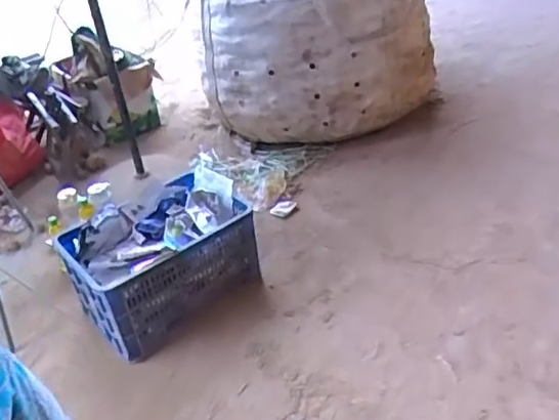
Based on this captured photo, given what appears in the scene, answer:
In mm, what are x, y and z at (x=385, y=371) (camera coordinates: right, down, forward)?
(278, 424, 1532)

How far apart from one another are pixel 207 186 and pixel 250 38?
0.713 metres

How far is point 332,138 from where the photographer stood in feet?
7.848

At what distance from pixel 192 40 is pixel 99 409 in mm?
1572

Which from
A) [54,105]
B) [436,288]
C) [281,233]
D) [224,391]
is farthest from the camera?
[54,105]

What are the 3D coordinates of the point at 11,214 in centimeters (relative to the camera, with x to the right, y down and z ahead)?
(-101.8, 1.8, 221.9)

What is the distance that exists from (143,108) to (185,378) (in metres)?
1.571

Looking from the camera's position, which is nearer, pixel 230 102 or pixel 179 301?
pixel 179 301

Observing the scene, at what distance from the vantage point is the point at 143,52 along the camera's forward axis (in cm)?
250.8

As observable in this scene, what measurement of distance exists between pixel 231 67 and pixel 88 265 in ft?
3.598

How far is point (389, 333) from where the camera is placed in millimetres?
1641

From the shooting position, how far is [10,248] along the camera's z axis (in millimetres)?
2145

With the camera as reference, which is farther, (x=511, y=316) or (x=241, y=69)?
(x=241, y=69)

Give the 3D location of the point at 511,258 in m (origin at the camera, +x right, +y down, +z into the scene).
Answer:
(0.702, 0.147, 1.765)

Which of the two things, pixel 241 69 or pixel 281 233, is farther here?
pixel 241 69

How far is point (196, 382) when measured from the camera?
1.534m

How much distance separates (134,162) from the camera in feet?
7.594

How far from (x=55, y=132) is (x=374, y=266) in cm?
137.4

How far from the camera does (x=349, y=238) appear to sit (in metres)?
1.930

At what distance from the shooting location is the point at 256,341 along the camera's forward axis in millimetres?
1670

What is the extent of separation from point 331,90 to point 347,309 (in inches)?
38.42

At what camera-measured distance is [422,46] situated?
7.843 ft

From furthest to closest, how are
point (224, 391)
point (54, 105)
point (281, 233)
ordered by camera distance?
point (54, 105) > point (281, 233) > point (224, 391)
